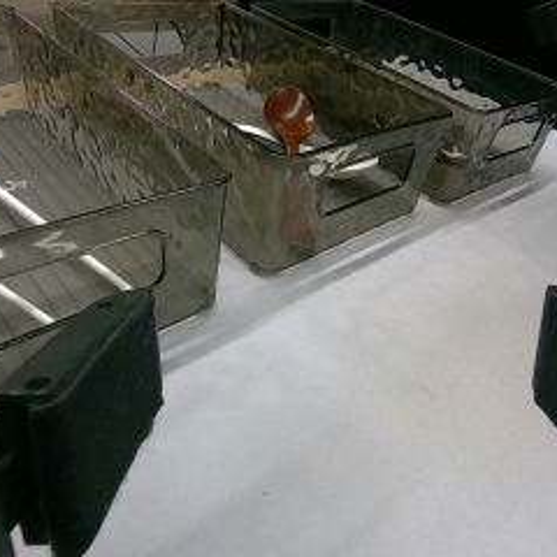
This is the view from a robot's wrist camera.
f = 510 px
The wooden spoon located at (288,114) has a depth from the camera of 0.382 m.
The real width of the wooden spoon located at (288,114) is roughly 0.034 m.
